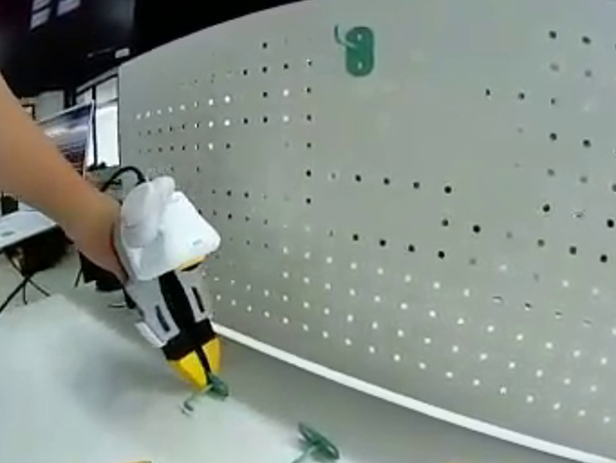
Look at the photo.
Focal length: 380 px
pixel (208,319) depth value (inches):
14.1
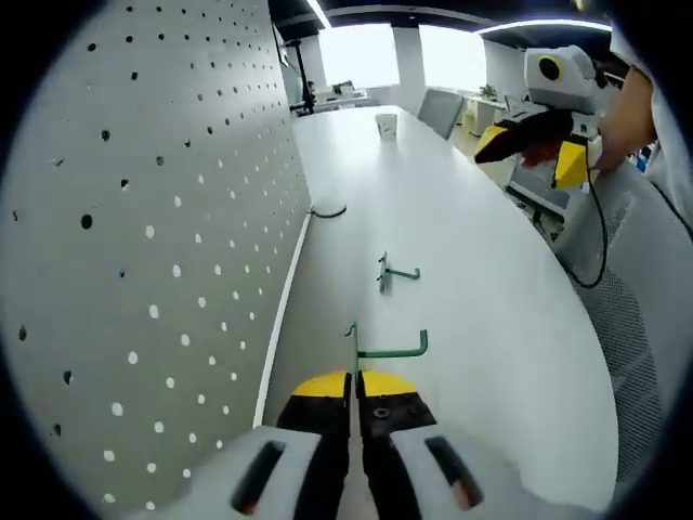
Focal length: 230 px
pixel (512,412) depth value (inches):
4.7
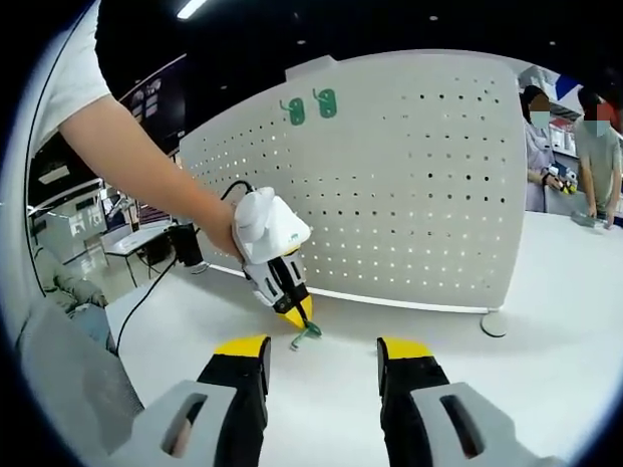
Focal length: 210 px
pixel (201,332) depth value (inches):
11.9
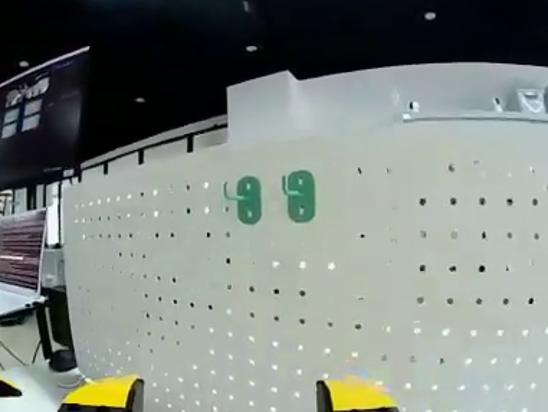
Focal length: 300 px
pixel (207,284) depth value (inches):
12.1
